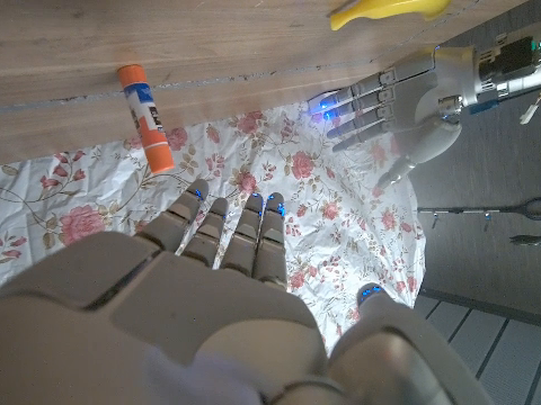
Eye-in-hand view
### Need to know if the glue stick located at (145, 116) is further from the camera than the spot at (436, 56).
No

